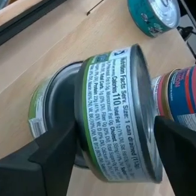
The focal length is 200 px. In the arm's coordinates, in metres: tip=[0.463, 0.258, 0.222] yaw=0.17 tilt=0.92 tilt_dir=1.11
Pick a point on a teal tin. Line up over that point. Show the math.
Teal tin: pixel (151, 4)
Where the gripper would land: (116, 123)
Offset right in the image: about 0.103 m
Offset up in the image: about 0.173 m
Image right, in the arm's axes = (cos(yaw), sin(yaw)) = (cos(0.17), sin(0.17)) = (0.986, 0.169)
Image up, in the arm's axes = (-sin(yaw), cos(yaw)) = (-0.169, 0.986)
Move = offset right * image right + offset up * image up = 0.103 * (0.986, 0.169) + 0.173 * (-0.169, 0.986) = (0.072, 0.188) m
New position = tip + move = (0.463, 0.258) + (0.072, 0.188) = (0.535, 0.446) m
Length of the move = sqrt(0.072^2 + 0.188^2) = 0.201 m
Lined up before moving (within 0.02 m)? 0.201 >= 0.02, so no
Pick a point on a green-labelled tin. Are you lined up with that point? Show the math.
Green-labelled tin: pixel (115, 112)
Where the gripper would land: (116, 123)
Offset right in the image: about -0.012 m
Offset up in the image: about 0.002 m
Image right, in the arm's axes = (cos(yaw), sin(yaw)) = (cos(0.17), sin(0.17)) = (0.986, 0.169)
Image up, in the arm's axes = (-sin(yaw), cos(yaw)) = (-0.169, 0.986)
Move = offset right * image right + offset up * image up = -0.012 * (0.986, 0.169) + 0.002 * (-0.169, 0.986) = (-0.012, 0.000) m
New position = tip + move = (0.463, 0.258) + (-0.012, 0.000) = (0.451, 0.258) m
Length of the move = sqrt((-0.012)^2 + 0.000^2) = 0.012 m
Lined up (within 0.02 m)? 0.012 < 0.02, so yes
